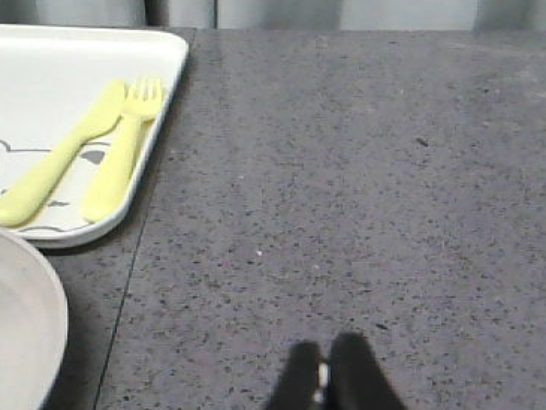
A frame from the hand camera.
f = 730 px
How far does the spot at 524,63 lie from the point of view of this shot?
0.586 meters.

How far does the spot at 278,162 lie from the point of view of this shot?
0.465 meters.

How far does the spot at 359,29 lie from the point of view of this shot?
0.671 meters.

How far does the spot at 488,347 lie from the point of view of this shot?
0.334 meters.

How far does the spot at 489,30 lie from the point of view of this shot?
0.660 meters.

How far does the spot at 157,332 lie from the point of view of this shot?
0.346 meters.

Give me the range from the camera to the spot at 50,211.
0.418 meters.

